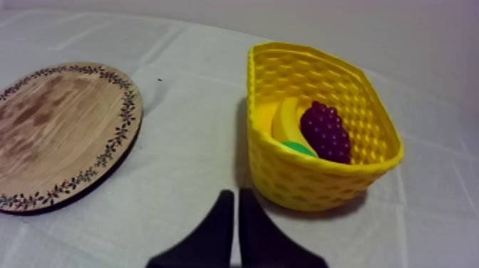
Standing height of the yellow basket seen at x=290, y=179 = 108 millimeters.
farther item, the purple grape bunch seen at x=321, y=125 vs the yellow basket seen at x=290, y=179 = The purple grape bunch.
